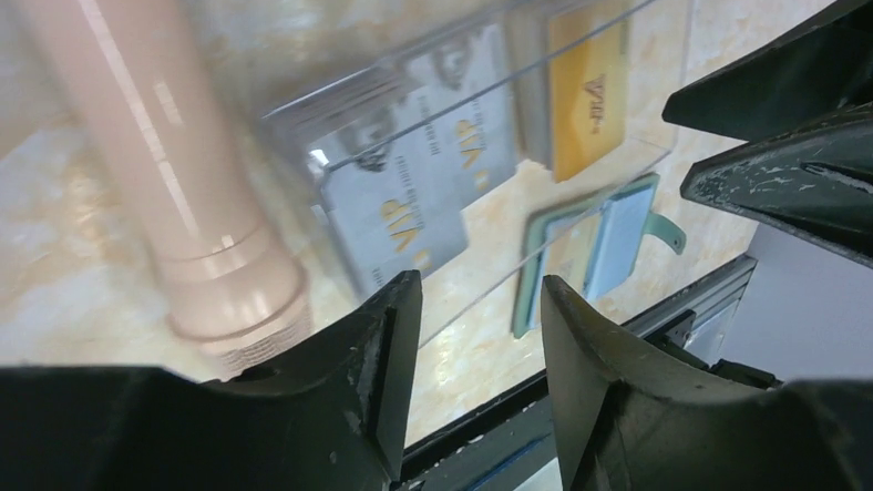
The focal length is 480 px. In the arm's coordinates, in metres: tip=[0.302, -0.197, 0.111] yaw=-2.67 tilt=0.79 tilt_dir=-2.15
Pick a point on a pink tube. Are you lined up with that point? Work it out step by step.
Pink tube: pixel (99, 3)
Going straight down, the gripper lands at: (373, 215)
Error right in the image: about -0.066 m
Error up in the image: about 0.080 m
Image right, in the arm's axes = (cos(yaw), sin(yaw)) = (cos(-2.67), sin(-2.67)) = (-0.891, -0.454)
Image up, in the arm's axes = (-sin(yaw), cos(yaw)) = (0.454, -0.891)
Move = error right * image right + error up * image up = -0.066 * (-0.891, -0.454) + 0.080 * (0.454, -0.891) = (0.095, -0.041) m
Goal = tip + move = (0.302, -0.197) + (0.095, -0.041) = (0.397, -0.238) m
Distance to move = sqrt(0.095^2 + (-0.041)^2) = 0.103 m
Lined up (within 0.02 m)? 0.103 >= 0.02, so no
